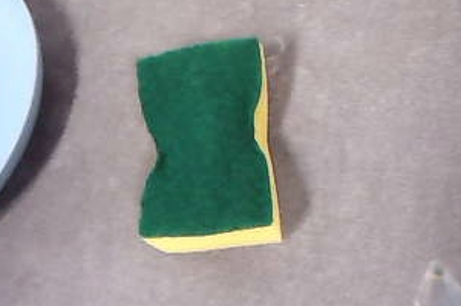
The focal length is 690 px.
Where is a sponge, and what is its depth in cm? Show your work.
Pixel: (209, 193)
Edges: (192, 46), (212, 249)
Span in pixels = sqrt((212 - 192)^2 + (249 - 46)^2) = 204 px
Real span: about 10.4 cm
Distance = focal length * real span / span in pixels = 690 * 10.4 / 204 = 35.2 cm
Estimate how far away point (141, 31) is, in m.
0.413
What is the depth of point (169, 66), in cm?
35.5
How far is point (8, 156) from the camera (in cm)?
37.6
